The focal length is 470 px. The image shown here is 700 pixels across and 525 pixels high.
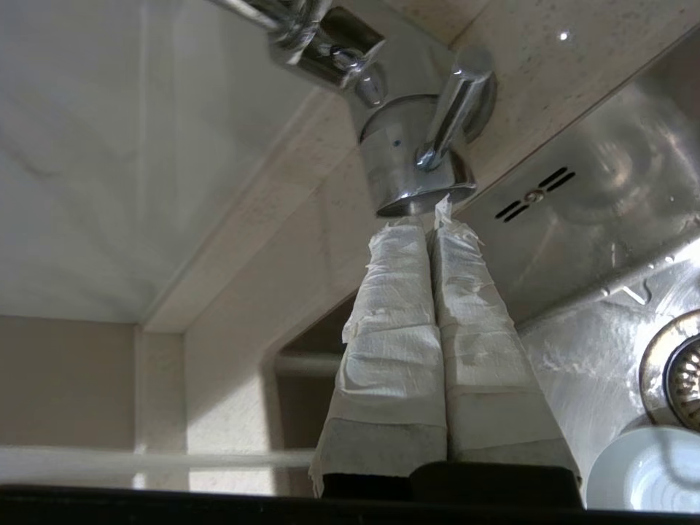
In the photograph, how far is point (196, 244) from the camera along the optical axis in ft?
1.410

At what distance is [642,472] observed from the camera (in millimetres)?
337

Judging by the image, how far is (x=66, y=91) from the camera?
0.948ft

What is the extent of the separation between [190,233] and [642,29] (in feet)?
1.161

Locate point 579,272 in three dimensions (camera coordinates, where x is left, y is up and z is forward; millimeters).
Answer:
(-182, -8, 362)

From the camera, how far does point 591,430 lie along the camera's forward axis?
1.234 feet

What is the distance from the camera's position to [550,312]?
0.412 metres

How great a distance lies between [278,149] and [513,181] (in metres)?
0.173

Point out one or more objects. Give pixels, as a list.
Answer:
- lever [454,109]

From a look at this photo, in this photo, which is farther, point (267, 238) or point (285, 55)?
point (267, 238)

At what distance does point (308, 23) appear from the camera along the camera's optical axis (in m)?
0.191

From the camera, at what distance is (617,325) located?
0.373 m

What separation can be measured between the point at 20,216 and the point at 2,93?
0.377 ft

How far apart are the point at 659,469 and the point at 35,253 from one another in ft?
1.708

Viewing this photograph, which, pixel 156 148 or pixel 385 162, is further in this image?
pixel 156 148

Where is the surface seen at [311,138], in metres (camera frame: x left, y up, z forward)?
(0.027, 0.088, 0.339)

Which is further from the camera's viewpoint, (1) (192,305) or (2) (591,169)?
(1) (192,305)

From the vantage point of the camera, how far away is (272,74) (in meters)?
0.300
